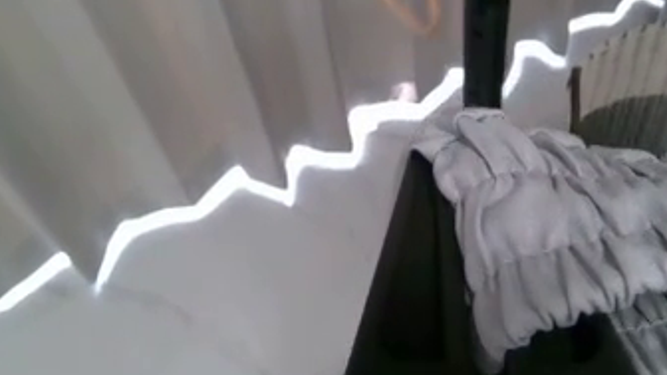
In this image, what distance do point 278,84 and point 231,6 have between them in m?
0.208

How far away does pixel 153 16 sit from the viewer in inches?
44.74

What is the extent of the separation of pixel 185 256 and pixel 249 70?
1.386 ft

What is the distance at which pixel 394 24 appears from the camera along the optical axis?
1.357m

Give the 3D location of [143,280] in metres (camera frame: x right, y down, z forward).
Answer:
(-0.378, 0.189, 1.359)

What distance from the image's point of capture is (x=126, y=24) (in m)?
1.120

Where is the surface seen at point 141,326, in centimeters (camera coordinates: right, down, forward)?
(-36.3, 26.8, 129.1)

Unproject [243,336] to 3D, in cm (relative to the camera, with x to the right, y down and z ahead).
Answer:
(-16.5, 28.0, 124.3)

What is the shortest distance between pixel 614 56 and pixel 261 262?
0.784 meters

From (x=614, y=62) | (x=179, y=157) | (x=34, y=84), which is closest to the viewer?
(x=614, y=62)

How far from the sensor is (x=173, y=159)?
134.5 cm

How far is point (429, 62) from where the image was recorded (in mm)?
1476

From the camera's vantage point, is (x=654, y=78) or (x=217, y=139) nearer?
(x=654, y=78)

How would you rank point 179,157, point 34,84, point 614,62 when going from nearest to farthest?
point 614,62 < point 34,84 < point 179,157

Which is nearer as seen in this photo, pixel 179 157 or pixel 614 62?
pixel 614 62

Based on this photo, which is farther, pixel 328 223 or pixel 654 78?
pixel 328 223

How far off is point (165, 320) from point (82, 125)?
399mm

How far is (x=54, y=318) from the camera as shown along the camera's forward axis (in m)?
1.332

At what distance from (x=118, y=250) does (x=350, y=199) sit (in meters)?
0.500

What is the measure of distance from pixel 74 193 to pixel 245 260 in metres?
0.351

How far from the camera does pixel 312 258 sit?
4.367 ft

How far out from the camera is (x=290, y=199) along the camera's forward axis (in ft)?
4.720

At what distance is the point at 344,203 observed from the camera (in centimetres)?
141.1
